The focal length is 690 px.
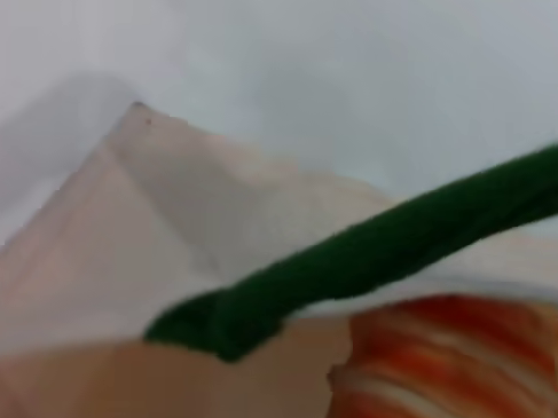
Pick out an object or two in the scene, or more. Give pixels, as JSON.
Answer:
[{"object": "green handle", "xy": [399, 242]}, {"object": "bread", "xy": [445, 385]}]

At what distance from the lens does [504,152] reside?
470mm

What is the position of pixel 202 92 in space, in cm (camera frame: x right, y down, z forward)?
(-4.8, -7.3, 43.1)

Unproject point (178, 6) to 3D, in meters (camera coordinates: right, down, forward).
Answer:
(-0.069, -0.138, 0.470)

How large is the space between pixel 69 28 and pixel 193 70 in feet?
0.264

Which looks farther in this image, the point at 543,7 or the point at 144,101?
the point at 543,7

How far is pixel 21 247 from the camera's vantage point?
1.106 feet

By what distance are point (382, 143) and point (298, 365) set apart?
0.169 meters

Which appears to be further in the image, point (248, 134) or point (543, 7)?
point (543, 7)

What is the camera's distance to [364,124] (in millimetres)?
452

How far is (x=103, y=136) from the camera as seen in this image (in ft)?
1.278

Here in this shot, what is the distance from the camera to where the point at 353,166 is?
0.428 meters

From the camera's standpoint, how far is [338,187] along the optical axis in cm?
41.2

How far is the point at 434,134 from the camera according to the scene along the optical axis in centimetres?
46.4

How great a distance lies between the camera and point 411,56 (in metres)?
0.503

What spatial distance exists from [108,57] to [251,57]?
9.4cm

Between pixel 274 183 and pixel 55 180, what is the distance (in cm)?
12.0
